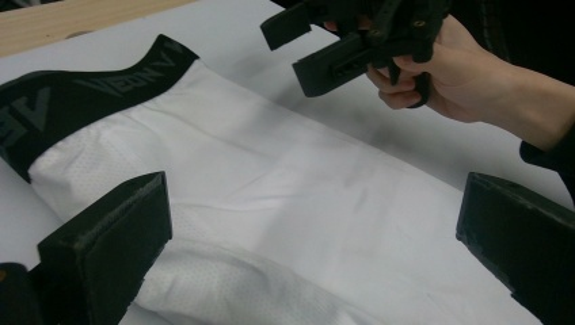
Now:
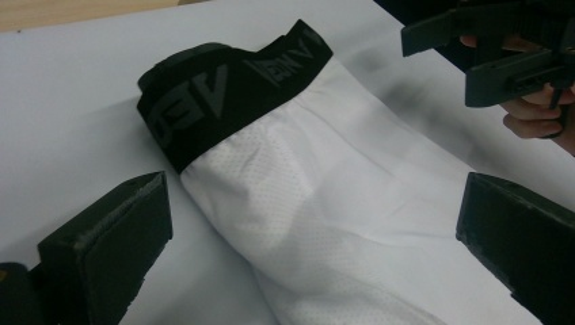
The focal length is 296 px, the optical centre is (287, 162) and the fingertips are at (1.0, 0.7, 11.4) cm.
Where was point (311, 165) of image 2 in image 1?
[157, 156]
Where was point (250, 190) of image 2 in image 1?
[71, 182]
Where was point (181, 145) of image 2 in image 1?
[14, 158]
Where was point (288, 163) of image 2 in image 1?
[124, 157]
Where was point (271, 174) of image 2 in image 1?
[100, 167]
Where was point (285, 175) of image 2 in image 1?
[120, 167]
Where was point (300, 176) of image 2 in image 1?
[138, 166]
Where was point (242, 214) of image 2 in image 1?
[71, 203]
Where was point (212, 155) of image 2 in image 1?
[40, 161]
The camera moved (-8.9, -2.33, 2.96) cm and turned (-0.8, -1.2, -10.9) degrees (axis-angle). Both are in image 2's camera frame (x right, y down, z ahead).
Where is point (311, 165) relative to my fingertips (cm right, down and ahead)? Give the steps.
Same point in image 1: (157, 156)
Lens distortion: small
With the camera's turn undone = (157, 156) rotated by (0.8, 1.2, 10.9) degrees = (168, 128)
Shift in x = 168 - 311 = -143 px
Pixels from centre = 168 - 287 = -119 px
Depth = (focal length * move right - pixels from centre * move ahead) / shift = (296 * (-8.9) - (-119) * 2.96) / (-143) = (-2634.4 - (-352.24)) / (-143) = -2282.16 / (-143) = 16.0 cm
Right of the camera = (x - centre x) * depth / focal length = (311 - 287) * 16.0 / 296 = 1.3 cm
Down from the camera = (y - centre y) * depth / focal length = (165 - 162) * 16.0 / 296 = 0.2 cm
Offset = (right, down, depth) - fingertips = (1.3, 0.2, 16.0) - (1.0, 0.7, 11.4) = (0.3, -0.5, 4.6) cm
Between the fingers? no
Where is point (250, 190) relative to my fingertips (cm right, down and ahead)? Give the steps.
Same point in image 1: (71, 182)
Lens distortion: small
With the camera's turn undone = (71, 182) rotated by (0.8, 1.2, 10.9) degrees = (81, 138)
Shift in x = 81 - 250 = -169 px
Pixels from centre = 81 - 287 = -206 px
Depth = (focal length * move right - pixels from centre * move ahead) / shift = (296 * (-8.9) - (-206) * 2.96) / (-169) = (-2634.4 - (-609.76)) / (-169) = -2024.64 / (-169) = 12.0 cm
Right of the camera = (x - centre x) * depth / focal length = (250 - 287) * 12.0 / 296 = -1.5 cm
Down from the camera = (y - centre y) * depth / focal length = (190 - 162) * 12.0 / 296 = 1.1 cm
Offset = (right, down, depth) - fingertips = (-1.5, 1.1, 12.0) - (1.0, 0.7, 11.4) = (-2.5, 0.4, 0.6) cm
Between the fingers? maybe
